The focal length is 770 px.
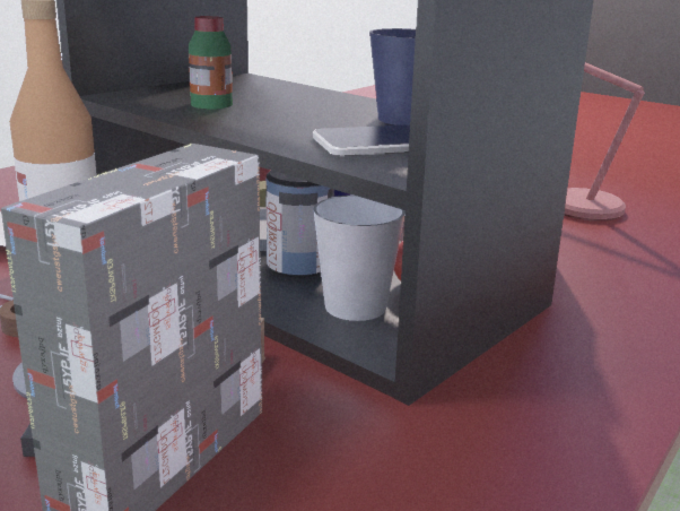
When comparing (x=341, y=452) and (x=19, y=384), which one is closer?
(x=341, y=452)

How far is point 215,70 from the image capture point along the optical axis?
0.825 metres

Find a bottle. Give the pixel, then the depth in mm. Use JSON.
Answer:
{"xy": [210, 65], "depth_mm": 822}

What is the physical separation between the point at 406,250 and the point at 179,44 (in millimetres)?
502

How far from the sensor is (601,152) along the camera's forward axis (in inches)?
57.33

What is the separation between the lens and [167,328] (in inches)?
19.84

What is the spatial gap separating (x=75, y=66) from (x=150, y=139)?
13.6 cm

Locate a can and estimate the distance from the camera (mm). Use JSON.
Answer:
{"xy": [293, 224], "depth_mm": 824}

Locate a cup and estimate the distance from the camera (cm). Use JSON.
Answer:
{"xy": [357, 254], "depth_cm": 72.4}

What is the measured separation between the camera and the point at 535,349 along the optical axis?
29.44 inches

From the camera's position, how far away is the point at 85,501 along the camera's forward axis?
1.632 feet

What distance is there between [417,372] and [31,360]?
1.013 feet

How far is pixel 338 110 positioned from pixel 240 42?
0.252 m

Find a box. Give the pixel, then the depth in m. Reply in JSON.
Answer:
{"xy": [137, 330], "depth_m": 0.477}

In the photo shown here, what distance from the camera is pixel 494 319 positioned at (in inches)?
29.02

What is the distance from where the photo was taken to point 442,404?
0.659 m

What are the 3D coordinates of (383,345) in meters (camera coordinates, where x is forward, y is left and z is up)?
(0.718, -0.041, -0.083)

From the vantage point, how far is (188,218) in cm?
49.9

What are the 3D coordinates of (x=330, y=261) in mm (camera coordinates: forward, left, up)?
(740, 9, -6)
